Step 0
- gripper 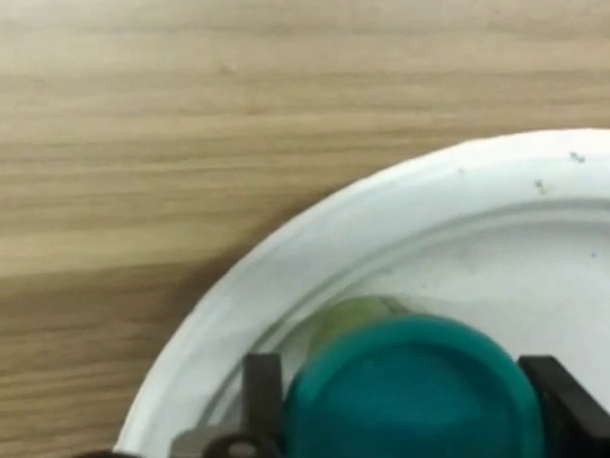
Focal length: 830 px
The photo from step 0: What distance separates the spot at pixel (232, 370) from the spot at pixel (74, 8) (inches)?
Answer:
3.6 inches
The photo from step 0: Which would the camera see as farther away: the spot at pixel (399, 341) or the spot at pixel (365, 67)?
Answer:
the spot at pixel (365, 67)
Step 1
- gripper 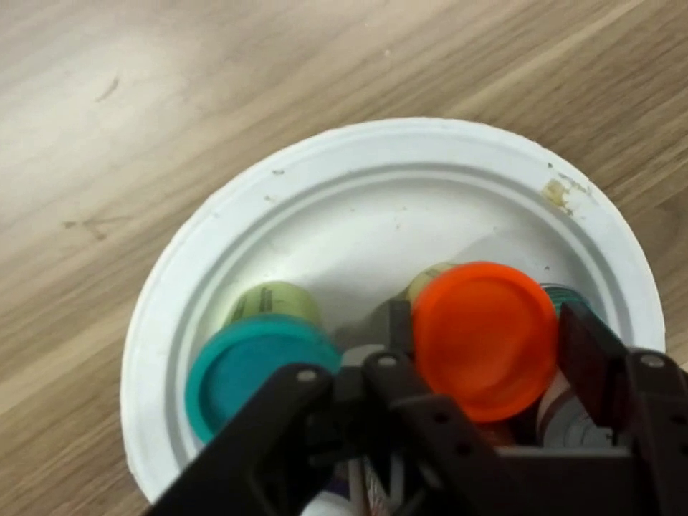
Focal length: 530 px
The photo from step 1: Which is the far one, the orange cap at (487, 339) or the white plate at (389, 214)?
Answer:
the white plate
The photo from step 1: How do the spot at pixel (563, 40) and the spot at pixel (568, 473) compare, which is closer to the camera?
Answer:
the spot at pixel (568, 473)
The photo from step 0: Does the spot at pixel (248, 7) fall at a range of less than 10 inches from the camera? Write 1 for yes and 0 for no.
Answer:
1
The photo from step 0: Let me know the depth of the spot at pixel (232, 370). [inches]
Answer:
7.6 inches
